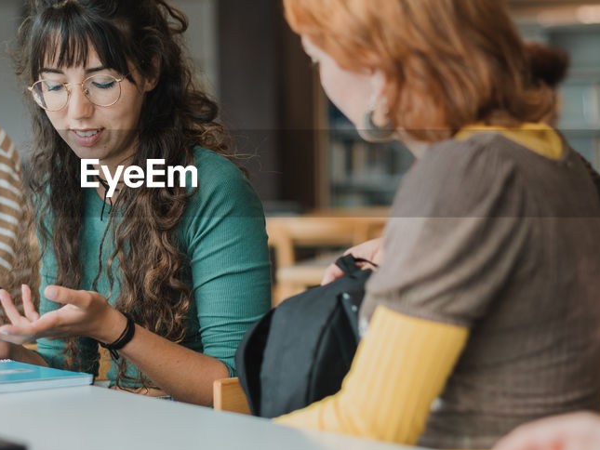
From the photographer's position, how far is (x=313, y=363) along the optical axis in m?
1.20

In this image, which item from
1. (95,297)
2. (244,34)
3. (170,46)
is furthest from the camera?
(244,34)

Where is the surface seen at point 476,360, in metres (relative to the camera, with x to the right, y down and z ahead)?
(0.16, 0.12, 1.06)

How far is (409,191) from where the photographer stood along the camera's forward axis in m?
1.04

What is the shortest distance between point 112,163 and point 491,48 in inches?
36.7

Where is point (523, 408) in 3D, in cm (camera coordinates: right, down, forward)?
(20, 17, 106)

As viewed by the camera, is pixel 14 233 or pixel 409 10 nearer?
pixel 409 10

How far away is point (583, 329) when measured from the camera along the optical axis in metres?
1.07

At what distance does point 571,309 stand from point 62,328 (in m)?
0.67

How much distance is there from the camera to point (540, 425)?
0.77 m

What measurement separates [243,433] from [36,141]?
110 centimetres

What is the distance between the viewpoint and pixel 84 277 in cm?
190

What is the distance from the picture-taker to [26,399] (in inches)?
49.5

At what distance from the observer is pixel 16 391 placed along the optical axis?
130cm

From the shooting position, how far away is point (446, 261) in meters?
0.99

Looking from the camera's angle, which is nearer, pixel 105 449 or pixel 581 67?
pixel 105 449

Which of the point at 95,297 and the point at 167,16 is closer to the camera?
the point at 95,297

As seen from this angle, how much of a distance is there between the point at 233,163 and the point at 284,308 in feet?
2.25

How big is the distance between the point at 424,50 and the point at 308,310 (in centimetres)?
31

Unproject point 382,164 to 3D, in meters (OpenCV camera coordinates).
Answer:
(0.65, -0.48, 8.90)

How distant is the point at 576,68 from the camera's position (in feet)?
26.2

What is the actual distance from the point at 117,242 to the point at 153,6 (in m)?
0.40

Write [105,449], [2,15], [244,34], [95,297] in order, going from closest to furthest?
[105,449], [95,297], [244,34], [2,15]
